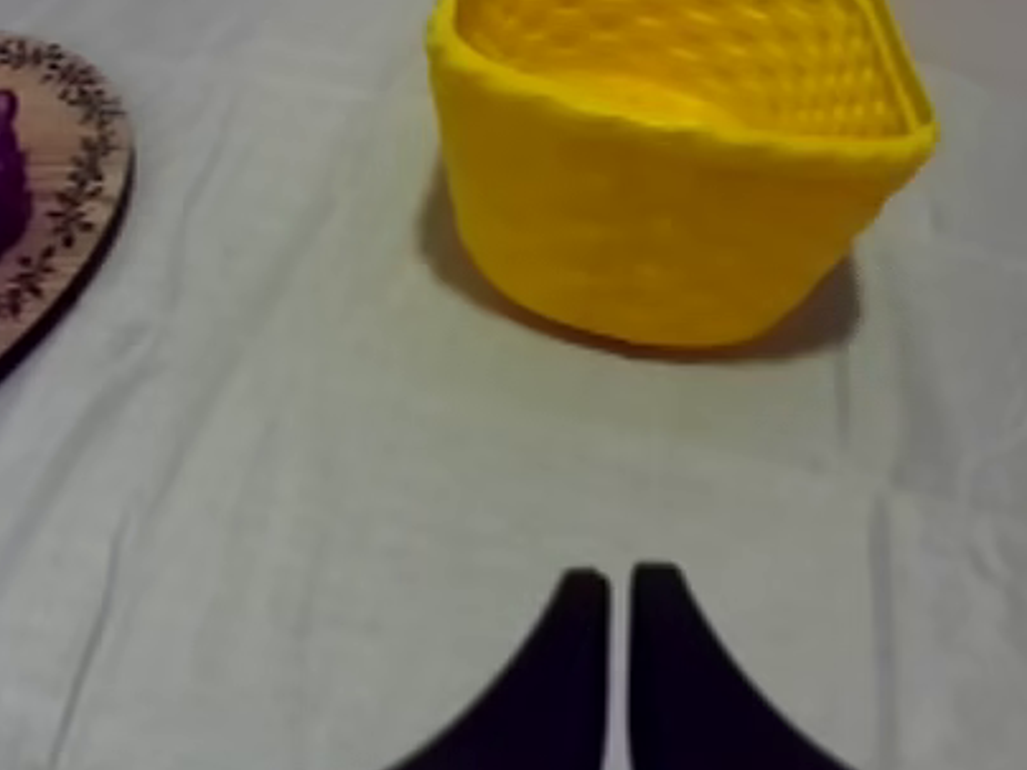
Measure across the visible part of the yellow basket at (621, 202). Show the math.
Physical span ≈ 16.6 cm
Edges: (443, 143), (931, 143)
Span in the image = 931 − 443 = 488 px
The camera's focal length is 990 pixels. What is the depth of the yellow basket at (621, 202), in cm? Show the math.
Distance from the camera = focal length × physical span ÷ span in the image = 990 × 16.6 ÷ 488 = 33.7 cm
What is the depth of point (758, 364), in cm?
38.6
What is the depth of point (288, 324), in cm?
34.4
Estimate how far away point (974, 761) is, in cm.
29.1
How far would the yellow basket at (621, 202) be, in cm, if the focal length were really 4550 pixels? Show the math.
Distance from the camera = focal length × physical span ÷ span in the image = 4550 × 16.6 ÷ 488 = 154.8 cm
